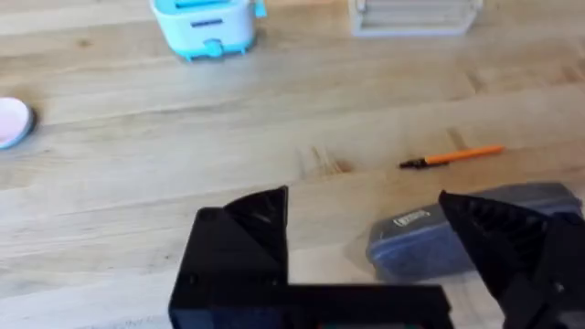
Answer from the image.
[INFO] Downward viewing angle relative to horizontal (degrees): 64
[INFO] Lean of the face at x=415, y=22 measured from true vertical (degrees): 72
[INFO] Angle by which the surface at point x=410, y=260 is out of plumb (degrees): 30
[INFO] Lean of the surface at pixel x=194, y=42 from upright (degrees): 5
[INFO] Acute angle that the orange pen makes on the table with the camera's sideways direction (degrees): 11
